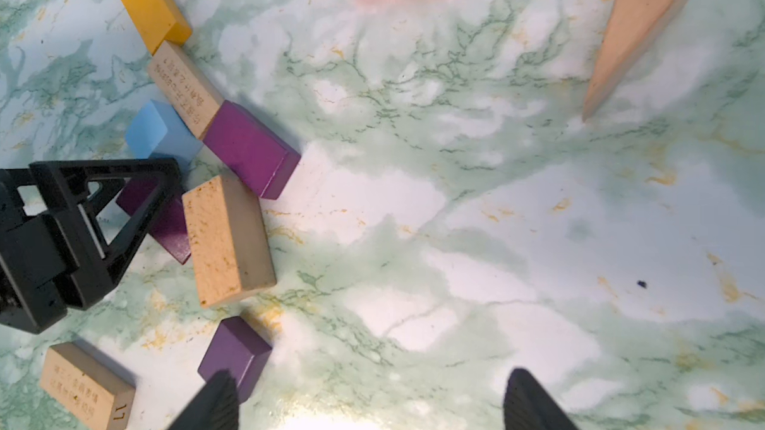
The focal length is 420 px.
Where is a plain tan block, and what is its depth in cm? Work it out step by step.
Location: (229, 240)
Opposite edges: (214, 176), (239, 299)
Size in the image = √((239 − 214)² + (299 − 176)²) = 126 px
Actual size ≈ 6.1 cm
Depth = focal length × actual size / size in the image = 420 × 6.1 / 126 = 20.3 cm
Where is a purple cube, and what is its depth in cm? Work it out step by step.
Location: (235, 351)
Opposite edges: (209, 344), (263, 370)
Size in the image = √((263 − 209)² + (370 − 344)²) = 60 px
Actual size ≈ 3.2 cm
Depth = focal length × actual size / size in the image = 420 × 3.2 / 60 = 22.4 cm
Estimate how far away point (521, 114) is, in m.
0.195
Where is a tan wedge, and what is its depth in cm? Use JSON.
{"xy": [640, 10], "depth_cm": 15.5}
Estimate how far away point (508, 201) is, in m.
0.191
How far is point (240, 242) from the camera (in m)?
0.220
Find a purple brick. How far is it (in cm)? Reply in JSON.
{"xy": [167, 218], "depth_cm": 26.2}
